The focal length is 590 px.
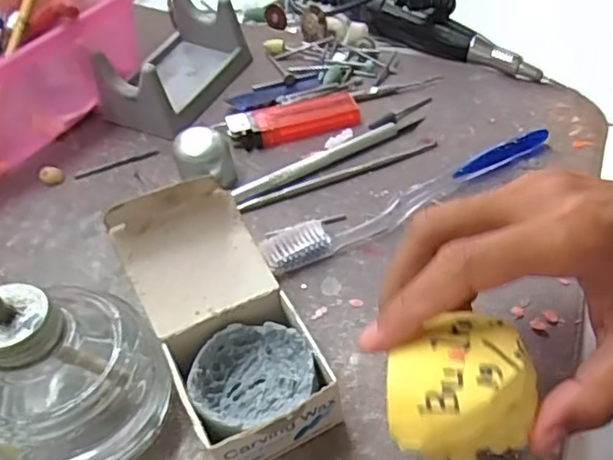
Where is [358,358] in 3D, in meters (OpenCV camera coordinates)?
(0.025, 0.061, 0.266)

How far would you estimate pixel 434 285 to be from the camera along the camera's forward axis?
7.60 inches

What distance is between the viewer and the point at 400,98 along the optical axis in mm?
398

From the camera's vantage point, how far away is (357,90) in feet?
1.34

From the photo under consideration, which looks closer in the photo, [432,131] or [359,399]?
[359,399]

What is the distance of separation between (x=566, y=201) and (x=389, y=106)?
0.21m

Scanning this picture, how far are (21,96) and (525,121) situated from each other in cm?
30.9

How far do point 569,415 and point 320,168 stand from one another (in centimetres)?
21.0

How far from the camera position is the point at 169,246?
0.859ft

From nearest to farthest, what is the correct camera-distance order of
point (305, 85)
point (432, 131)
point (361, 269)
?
1. point (361, 269)
2. point (432, 131)
3. point (305, 85)

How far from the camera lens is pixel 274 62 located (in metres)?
0.44

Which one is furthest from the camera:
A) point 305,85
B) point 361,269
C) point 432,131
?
point 305,85

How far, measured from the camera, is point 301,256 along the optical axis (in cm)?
30.3

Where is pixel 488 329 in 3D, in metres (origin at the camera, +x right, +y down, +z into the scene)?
(0.067, 0.037, 0.204)

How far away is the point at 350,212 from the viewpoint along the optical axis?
1.090 feet

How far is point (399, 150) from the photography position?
1.186 feet

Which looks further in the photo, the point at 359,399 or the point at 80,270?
the point at 80,270

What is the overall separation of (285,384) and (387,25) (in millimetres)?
292

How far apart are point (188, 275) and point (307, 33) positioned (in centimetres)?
24.8

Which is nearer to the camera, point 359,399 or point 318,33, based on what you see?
point 359,399

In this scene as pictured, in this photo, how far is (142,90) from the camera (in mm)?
376

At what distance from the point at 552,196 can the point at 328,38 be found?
0.27 meters

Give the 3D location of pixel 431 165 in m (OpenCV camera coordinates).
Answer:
(0.077, -0.036, 0.353)
